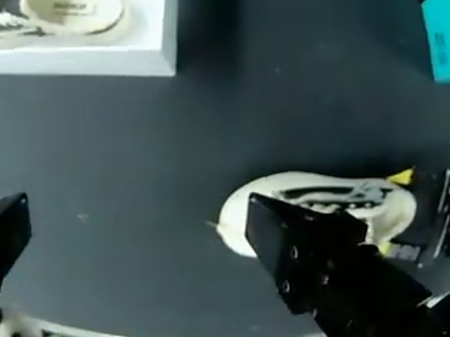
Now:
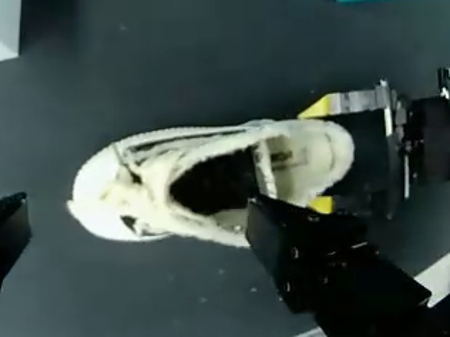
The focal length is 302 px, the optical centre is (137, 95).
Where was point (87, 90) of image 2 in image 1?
[240, 125]
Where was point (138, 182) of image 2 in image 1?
hidden
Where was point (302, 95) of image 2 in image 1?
[391, 159]
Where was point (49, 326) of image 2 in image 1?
[156, 311]
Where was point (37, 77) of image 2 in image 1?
[192, 102]
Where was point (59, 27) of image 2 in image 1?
[217, 55]
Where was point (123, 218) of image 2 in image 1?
hidden
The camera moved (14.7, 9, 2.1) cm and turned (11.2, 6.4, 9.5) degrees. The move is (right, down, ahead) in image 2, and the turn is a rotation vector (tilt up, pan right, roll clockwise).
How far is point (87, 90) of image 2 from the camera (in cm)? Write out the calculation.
Match in image 1: (240, 125)
Lens distortion: too large to triangulate
Estimated depth: about 32.2 cm
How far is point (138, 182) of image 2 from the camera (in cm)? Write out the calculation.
Match in image 1: hidden, so can't triangulate
Estimated depth: about 22.1 cm
